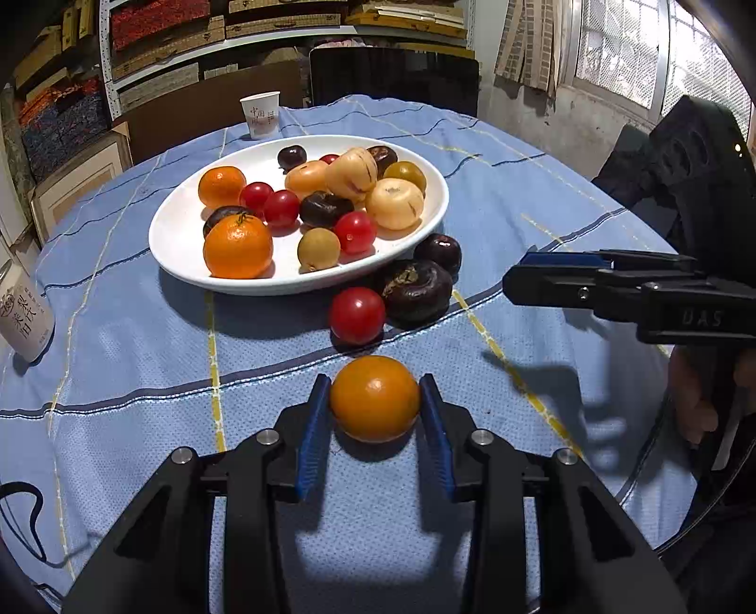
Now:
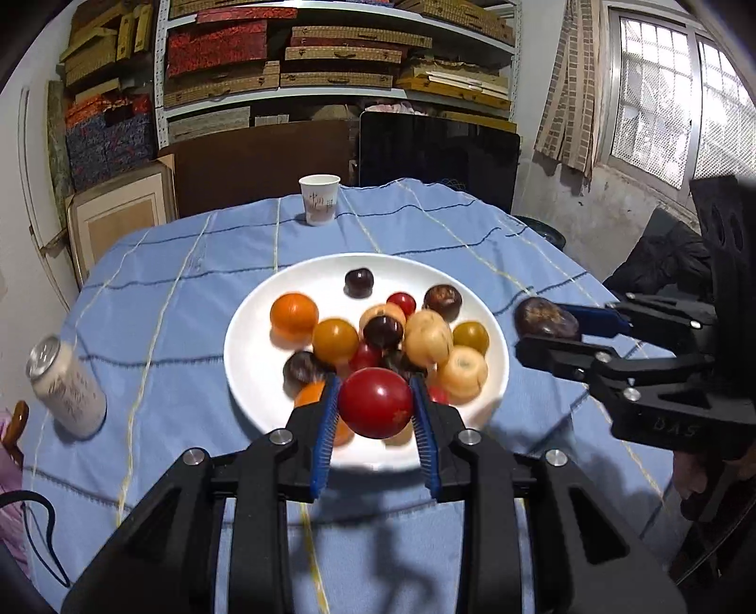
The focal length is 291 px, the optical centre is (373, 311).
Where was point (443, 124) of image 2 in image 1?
[400, 57]
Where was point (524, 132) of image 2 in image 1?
[483, 59]
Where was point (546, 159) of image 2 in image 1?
[508, 83]
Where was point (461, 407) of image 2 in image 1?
[398, 241]
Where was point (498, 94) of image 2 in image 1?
[453, 24]
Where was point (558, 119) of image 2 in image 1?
[517, 43]
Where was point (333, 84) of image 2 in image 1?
[280, 28]
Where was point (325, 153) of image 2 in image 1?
hidden
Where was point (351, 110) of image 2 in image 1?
[301, 51]
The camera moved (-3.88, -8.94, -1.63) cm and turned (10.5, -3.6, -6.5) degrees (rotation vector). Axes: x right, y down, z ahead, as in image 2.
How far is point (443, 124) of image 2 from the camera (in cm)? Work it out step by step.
Same point in image 1: (400, 57)
Lens distortion: too large to triangulate
Depth by eye ≈ 119.4 cm
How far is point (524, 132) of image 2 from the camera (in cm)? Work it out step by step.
Same point in image 1: (483, 59)
Lens distortion: too large to triangulate
Depth by eye ≈ 137.2 cm
